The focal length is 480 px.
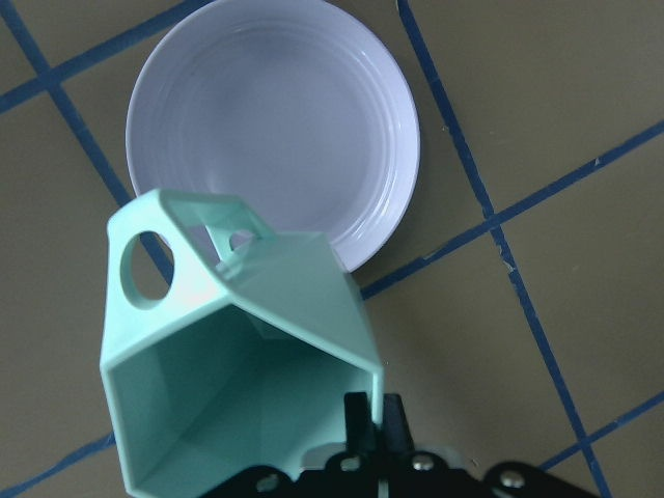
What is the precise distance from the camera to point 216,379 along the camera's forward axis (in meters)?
0.19

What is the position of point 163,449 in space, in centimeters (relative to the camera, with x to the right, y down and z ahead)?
(-5.6, 6.5, 15.7)

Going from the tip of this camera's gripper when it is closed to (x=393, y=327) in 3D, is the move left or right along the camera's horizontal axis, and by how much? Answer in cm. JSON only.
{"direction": "right", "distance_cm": 3.5}

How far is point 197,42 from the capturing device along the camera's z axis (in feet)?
1.02

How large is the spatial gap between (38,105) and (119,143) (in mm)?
55

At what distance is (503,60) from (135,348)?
1.096ft

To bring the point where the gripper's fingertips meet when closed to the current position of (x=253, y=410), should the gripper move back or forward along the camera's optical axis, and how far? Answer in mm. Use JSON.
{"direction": "forward", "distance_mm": 30}

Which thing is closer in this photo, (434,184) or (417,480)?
(417,480)

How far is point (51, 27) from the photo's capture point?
1.017ft

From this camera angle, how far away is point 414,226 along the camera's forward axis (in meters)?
0.37

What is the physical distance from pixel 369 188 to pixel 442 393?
0.618ft

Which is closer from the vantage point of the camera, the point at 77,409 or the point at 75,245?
the point at 75,245

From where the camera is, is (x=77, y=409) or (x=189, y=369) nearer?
(x=189, y=369)

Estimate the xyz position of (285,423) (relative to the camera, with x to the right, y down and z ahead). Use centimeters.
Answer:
(-1.9, 6.6, 18.4)

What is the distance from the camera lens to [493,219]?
0.38 m

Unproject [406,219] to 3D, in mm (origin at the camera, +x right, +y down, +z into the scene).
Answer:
(55, -24, 372)

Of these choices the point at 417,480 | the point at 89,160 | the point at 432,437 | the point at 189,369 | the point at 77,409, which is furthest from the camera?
the point at 432,437

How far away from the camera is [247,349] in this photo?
0.722 feet

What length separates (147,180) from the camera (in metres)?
0.32

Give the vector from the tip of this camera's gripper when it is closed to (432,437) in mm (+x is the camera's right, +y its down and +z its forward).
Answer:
(72, 104, 257)

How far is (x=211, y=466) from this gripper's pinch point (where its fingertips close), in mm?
56

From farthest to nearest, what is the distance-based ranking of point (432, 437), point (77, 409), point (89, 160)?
point (432, 437) → point (77, 409) → point (89, 160)

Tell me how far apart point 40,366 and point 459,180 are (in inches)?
13.52

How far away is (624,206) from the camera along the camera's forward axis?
1.307 ft

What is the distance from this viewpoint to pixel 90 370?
36.0 centimetres

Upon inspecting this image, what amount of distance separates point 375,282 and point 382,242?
42 mm

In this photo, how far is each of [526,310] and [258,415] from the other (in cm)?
28.9
